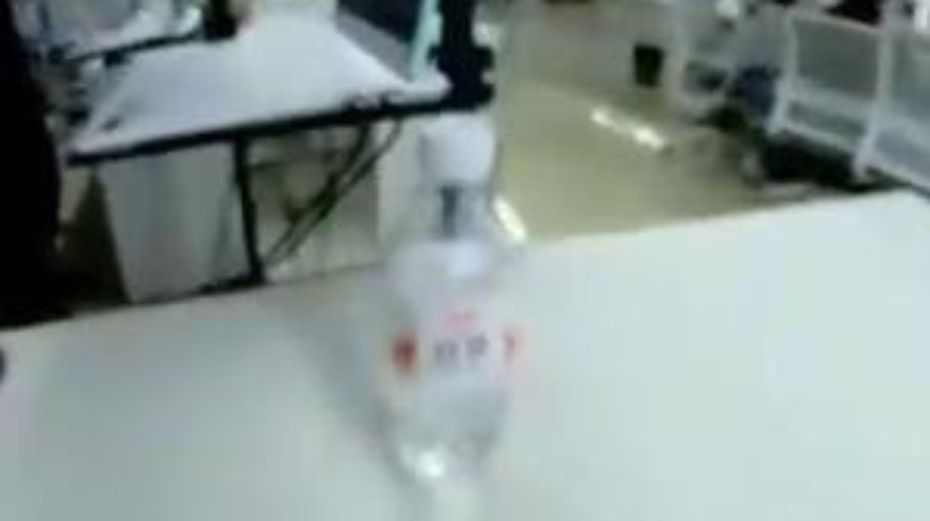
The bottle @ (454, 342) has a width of 4.8 cm.
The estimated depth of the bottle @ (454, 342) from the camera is 27.8 cm.
